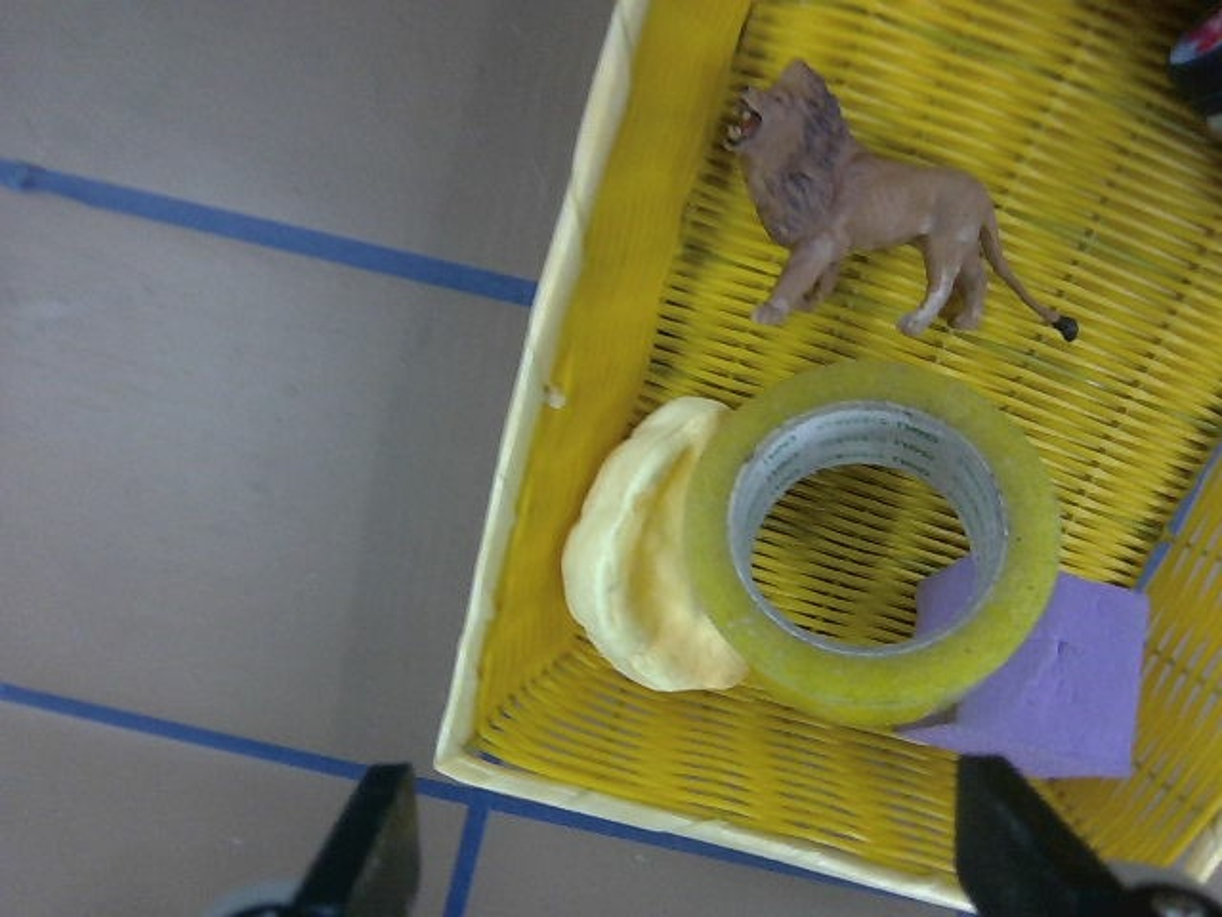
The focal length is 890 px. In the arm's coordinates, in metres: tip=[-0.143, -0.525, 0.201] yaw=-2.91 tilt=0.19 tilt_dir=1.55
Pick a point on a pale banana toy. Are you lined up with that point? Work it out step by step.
Pale banana toy: pixel (631, 597)
Going straight down, the gripper lands at: (673, 512)
Offset right in the image ~ -0.014 m
Offset up in the image ~ -0.028 m
Image right, in the arm's axes = (cos(yaw), sin(yaw)) = (cos(-2.91), sin(-2.91)) = (-0.973, -0.230)
Image up, in the arm's axes = (-sin(yaw), cos(yaw)) = (0.230, -0.973)
Move = offset right * image right + offset up * image up = -0.014 * (-0.973, -0.230) + (-0.028) * (0.230, -0.973) = (0.007, 0.030) m
Goal = tip + move = (-0.143, -0.525) + (0.007, 0.030) = (-0.136, -0.495) m
Length of the move = sqrt(0.007**2 + 0.030**2) = 0.031 m
Lined up (within 0.02 m)? 0.031 >= 0.02, so no
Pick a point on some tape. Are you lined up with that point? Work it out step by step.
Tape: pixel (905, 419)
Going straight down, the gripper lands at: (673, 512)
Offset right in the image ~ 0.072 m
Offset up in the image ~ 0.034 m
Image right, in the arm's axes = (cos(yaw), sin(yaw)) = (cos(-2.91), sin(-2.91)) = (-0.973, -0.230)
Image up, in the arm's axes = (-sin(yaw), cos(yaw)) = (0.230, -0.973)
Move = offset right * image right + offset up * image up = 0.072 * (-0.973, -0.230) + 0.034 * (0.230, -0.973) = (-0.062, -0.050) m
Goal = tip + move = (-0.143, -0.525) + (-0.062, -0.050) = (-0.205, -0.575) m
Length of the move = sqrt((-0.062)**2 + (-0.050)**2) = 0.080 m
Lined up (within 0.02 m)? 0.080 >= 0.02, so no
